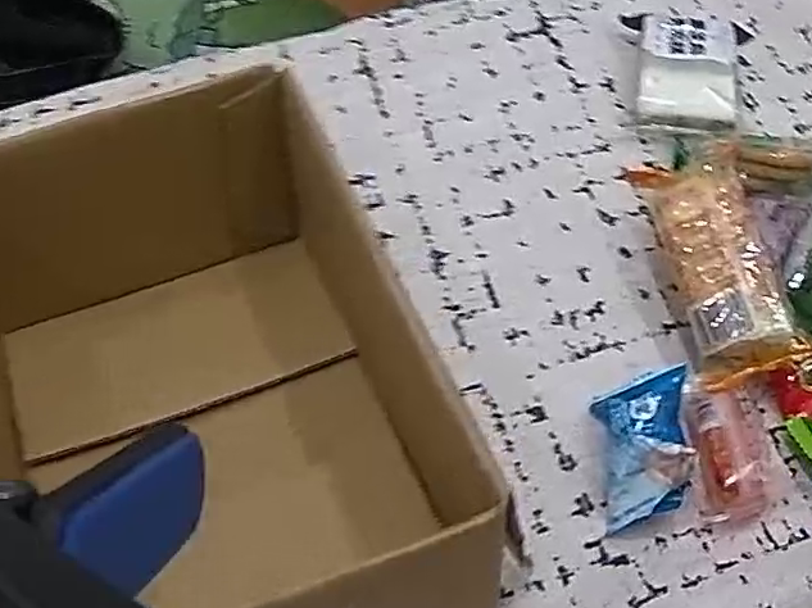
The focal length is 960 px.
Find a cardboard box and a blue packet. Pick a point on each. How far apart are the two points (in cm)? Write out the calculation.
Cardboard box: pixel (182, 255), depth: about 39.1 cm
Blue packet: pixel (645, 435), depth: about 33.9 cm
Gap across the image: about 20.0 cm
Depth gap = 39.1 - 33.9 = 5.2 cm
Total distance = sqrt(gap across the image^2 + depth gap^2) = sqrt(20.0^2 + 5.2^2) = 20.7 cm
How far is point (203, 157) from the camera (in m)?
0.364
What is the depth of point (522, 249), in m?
0.431
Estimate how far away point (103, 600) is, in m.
0.071
